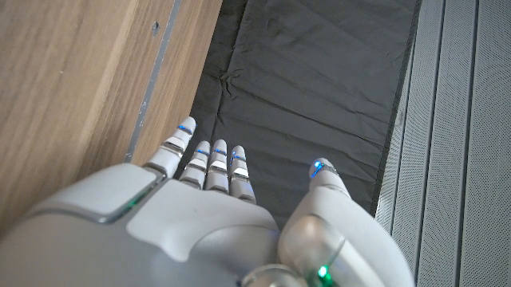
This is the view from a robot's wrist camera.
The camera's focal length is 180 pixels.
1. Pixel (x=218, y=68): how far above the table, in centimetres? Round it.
3 centimetres.
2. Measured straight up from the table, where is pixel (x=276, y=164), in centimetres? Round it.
32 centimetres.
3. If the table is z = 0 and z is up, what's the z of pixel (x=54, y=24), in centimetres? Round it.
0 centimetres.
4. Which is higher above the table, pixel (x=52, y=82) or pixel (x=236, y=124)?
Pixel (x=236, y=124).
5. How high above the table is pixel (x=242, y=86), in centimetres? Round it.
12 centimetres.
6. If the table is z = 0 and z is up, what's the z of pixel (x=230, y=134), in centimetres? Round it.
13 centimetres.
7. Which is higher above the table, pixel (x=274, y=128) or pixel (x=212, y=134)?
Pixel (x=274, y=128).
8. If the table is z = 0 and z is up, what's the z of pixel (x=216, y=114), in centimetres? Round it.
6 centimetres.
